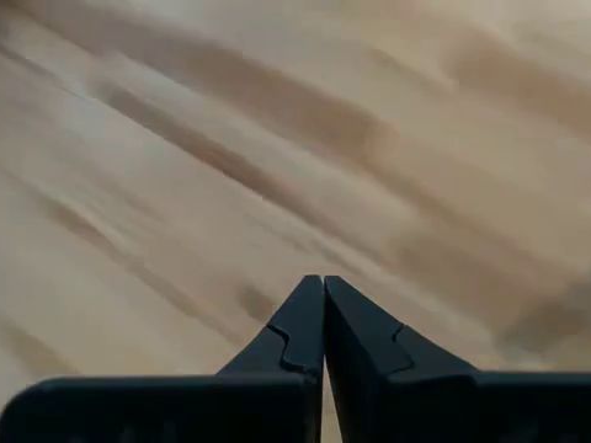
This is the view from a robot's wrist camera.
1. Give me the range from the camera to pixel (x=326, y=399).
25.1 cm
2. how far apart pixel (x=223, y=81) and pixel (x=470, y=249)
21.7 cm
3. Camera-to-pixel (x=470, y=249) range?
24.9 cm
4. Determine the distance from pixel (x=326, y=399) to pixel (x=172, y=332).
11.6 cm
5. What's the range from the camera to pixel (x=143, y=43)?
33.7 cm
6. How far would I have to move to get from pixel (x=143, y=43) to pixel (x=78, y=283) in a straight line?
20.6 cm
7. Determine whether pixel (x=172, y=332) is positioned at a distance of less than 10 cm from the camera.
No
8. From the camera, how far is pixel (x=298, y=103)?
29.4 cm
